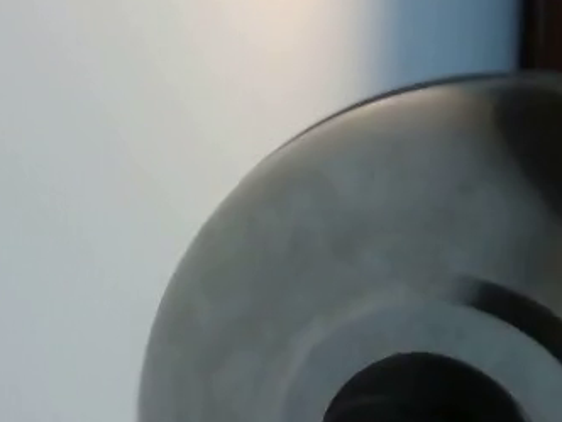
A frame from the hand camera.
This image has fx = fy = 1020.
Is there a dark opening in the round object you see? Yes, there is a dark opening in it.
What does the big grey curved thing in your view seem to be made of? Metal, by the look of it.
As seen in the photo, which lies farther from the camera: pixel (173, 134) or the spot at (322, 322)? Pixel (173, 134) is farther.
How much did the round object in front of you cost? I can't tell its price from the photo.
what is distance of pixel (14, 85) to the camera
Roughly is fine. Close to 0.66 m.
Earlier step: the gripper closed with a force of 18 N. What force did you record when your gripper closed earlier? I recorded a force of 18 N.
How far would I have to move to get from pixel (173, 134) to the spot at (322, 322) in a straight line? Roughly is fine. It comes to 0.73 m.
